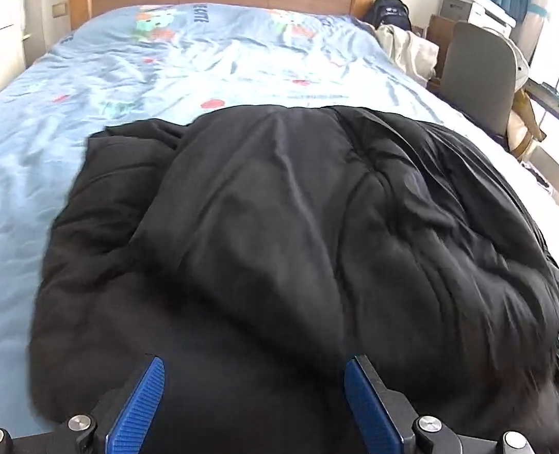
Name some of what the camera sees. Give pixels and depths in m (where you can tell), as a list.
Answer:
- large black padded coat [298,244]: 0.141 m
- grey chair [478,74]: 1.086 m
- dark bag [391,10]

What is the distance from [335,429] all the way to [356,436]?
0.035ft

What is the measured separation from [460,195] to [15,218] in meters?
0.419

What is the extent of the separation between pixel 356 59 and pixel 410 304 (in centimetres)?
115.6

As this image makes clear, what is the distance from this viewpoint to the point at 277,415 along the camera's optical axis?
0.116 metres

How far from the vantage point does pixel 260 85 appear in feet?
2.031

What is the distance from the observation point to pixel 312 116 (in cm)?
22.3

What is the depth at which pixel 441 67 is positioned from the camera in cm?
138.0

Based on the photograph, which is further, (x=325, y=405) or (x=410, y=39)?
(x=410, y=39)

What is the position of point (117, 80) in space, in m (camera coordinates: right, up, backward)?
(-0.349, 0.345, -0.594)

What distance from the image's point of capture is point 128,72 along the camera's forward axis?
2.126 feet

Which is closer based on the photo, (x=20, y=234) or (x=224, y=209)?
(x=224, y=209)

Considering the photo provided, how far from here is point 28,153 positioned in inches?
14.06

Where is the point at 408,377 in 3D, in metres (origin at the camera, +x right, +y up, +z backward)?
(0.055, -0.060, -0.112)

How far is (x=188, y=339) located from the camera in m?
0.129

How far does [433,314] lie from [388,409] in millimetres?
57

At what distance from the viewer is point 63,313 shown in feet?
0.472
